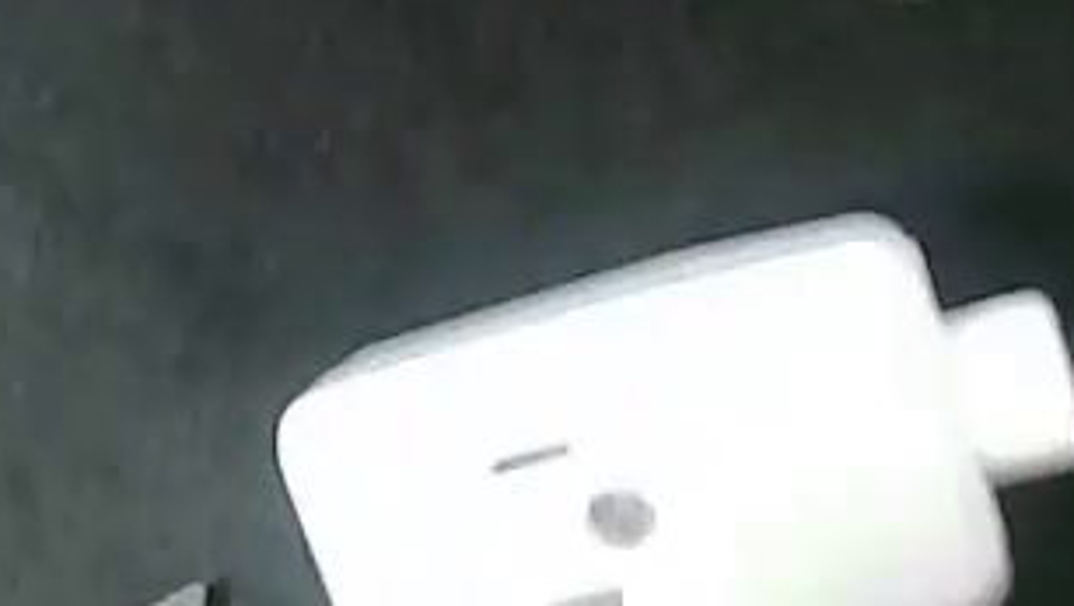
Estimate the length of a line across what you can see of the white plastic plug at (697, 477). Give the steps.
Actual span ≈ 5.6 cm
Opposite edges: (328, 588), (1069, 366)
Span in the image = √((1069 - 328)² + (588 - 366)²) = 774 px
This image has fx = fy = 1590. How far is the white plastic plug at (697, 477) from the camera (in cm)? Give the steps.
Depth = focal length × actual span / span in the image = 1590 × 5.6 / 774 = 11.5 cm
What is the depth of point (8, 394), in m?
0.156
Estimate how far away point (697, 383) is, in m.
0.115
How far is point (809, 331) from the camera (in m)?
0.113
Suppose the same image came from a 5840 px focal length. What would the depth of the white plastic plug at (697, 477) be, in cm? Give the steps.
Depth = focal length × actual span / span in the image = 5840 × 5.6 / 774 = 42.3 cm
